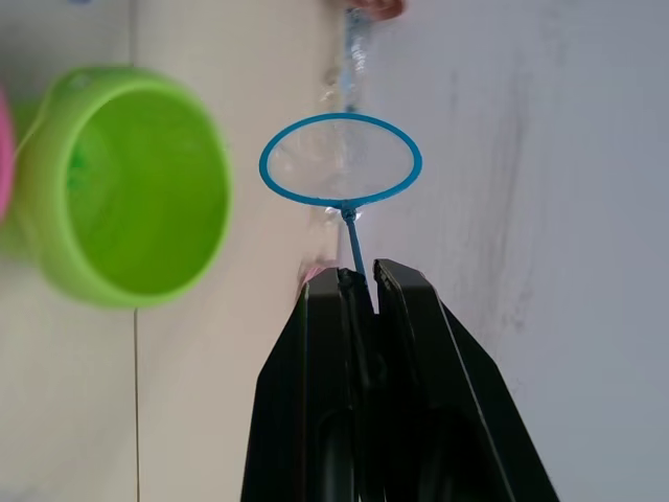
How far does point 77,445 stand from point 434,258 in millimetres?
501

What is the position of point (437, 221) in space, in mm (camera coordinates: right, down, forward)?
(156, -41, 621)

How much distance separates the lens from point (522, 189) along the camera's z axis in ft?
1.84

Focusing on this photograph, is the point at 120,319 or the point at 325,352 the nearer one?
the point at 325,352

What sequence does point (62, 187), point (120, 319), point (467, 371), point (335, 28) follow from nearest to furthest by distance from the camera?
point (467, 371)
point (62, 187)
point (120, 319)
point (335, 28)

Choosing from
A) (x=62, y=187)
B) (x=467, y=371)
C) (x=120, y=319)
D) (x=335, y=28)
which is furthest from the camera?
(x=335, y=28)

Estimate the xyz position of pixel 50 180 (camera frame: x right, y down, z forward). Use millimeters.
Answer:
(-102, -24, 146)

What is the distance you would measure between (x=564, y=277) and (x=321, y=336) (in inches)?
23.12

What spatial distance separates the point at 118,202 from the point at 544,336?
57.0 cm

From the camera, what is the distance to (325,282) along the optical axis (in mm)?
83

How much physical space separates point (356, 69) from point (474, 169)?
0.724ft

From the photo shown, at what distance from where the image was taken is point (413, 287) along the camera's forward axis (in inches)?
2.91

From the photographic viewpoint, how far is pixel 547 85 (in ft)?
1.72

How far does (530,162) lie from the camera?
551 millimetres

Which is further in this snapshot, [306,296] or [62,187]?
[62,187]

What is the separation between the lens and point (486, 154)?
22.47 inches

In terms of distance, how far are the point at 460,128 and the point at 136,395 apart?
50.8cm

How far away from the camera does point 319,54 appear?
1.669 ft

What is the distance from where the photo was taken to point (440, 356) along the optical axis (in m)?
0.06

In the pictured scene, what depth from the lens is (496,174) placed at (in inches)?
22.47

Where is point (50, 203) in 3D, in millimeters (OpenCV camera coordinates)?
(-104, -16, 148)

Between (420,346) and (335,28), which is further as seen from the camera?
(335,28)

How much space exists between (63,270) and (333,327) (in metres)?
0.14
